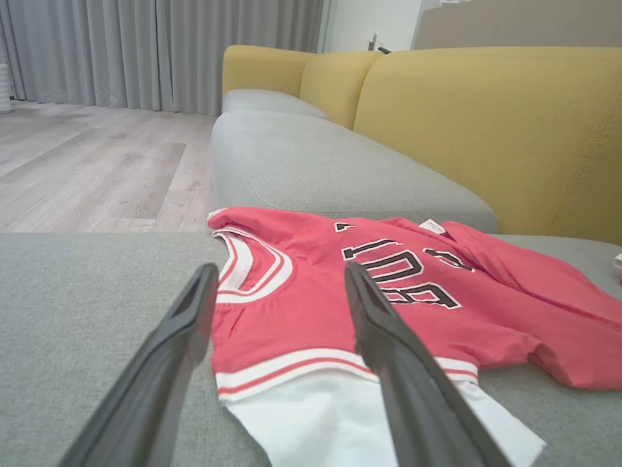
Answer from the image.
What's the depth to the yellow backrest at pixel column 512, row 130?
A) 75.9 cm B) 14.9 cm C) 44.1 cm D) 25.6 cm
A
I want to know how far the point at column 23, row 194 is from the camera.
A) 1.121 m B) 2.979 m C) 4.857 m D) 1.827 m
A
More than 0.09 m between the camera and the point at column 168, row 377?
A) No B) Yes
A
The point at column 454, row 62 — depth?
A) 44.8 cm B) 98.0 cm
B
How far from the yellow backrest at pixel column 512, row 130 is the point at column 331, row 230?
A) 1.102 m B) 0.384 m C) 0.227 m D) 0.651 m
D
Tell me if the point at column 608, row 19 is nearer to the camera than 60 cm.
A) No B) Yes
A
